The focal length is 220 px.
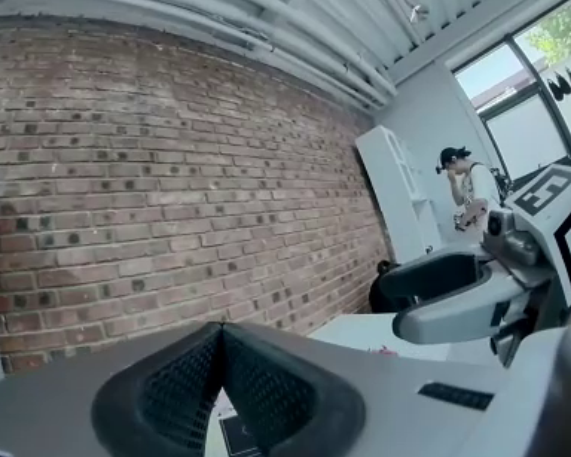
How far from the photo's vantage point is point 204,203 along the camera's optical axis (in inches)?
35.62

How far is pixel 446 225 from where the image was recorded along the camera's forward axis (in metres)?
2.80

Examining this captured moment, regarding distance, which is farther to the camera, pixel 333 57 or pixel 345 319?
pixel 333 57

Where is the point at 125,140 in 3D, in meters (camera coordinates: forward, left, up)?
(0.715, 0.621, 0.350)

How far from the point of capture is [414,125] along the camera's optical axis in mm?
2974

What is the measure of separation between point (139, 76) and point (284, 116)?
1.02 metres

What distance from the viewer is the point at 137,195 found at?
709mm

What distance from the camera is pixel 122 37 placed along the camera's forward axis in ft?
2.58

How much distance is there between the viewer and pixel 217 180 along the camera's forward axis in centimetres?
98.3

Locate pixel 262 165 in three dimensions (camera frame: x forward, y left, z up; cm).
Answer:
(122.3, 12.0, 34.5)

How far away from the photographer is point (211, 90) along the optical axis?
1.13 m

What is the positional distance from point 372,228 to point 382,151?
704mm

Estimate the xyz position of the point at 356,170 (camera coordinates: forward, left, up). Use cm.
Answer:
(211.9, -67.3, 53.4)

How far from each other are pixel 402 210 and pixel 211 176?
1.67m

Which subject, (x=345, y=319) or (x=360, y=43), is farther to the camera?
(x=360, y=43)

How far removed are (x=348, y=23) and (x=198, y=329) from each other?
115.22 inches

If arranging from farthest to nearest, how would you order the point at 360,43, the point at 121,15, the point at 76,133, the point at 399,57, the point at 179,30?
the point at 399,57 > the point at 360,43 > the point at 179,30 > the point at 121,15 > the point at 76,133

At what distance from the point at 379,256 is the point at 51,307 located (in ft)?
7.00

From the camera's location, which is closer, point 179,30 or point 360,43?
point 179,30

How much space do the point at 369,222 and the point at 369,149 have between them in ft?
2.27

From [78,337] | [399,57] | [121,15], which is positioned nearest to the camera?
[78,337]

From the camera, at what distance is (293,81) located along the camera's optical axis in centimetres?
188.2

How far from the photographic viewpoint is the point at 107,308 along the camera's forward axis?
1.831 ft
